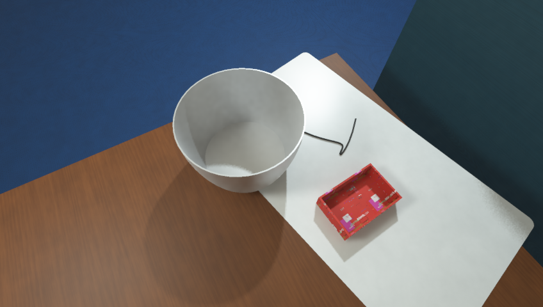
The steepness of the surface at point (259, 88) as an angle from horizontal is 82 degrees.
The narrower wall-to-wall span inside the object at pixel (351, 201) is 8 centimetres.
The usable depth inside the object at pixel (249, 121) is 14 centimetres.
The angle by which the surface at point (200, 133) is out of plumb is 15 degrees.
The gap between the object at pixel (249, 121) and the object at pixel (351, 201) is 8 centimetres.
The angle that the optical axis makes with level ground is 61 degrees.
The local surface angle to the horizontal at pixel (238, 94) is 79 degrees.
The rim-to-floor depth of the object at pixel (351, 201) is 3 centimetres.
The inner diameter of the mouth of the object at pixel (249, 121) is 23 centimetres.
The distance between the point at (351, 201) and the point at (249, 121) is 30 centimetres.
